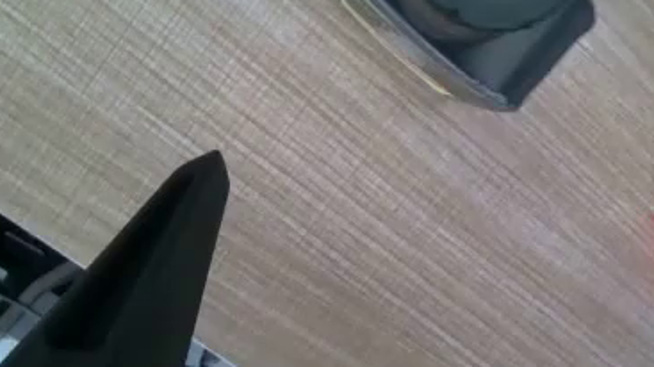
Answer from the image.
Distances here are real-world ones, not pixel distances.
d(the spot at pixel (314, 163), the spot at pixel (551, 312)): 0.116 meters
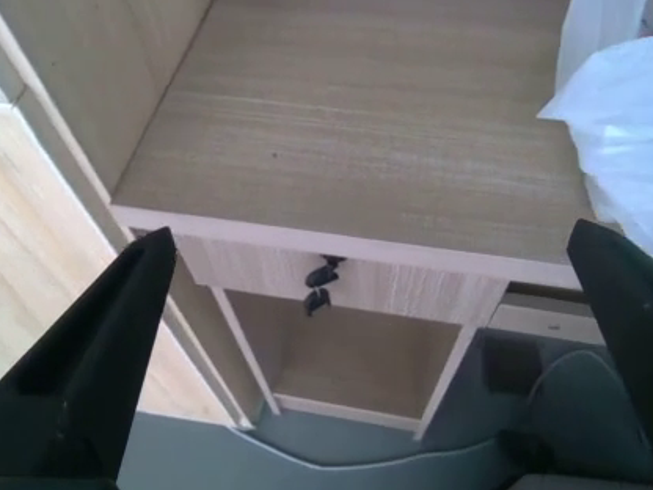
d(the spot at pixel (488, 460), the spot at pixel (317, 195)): 0.723 meters
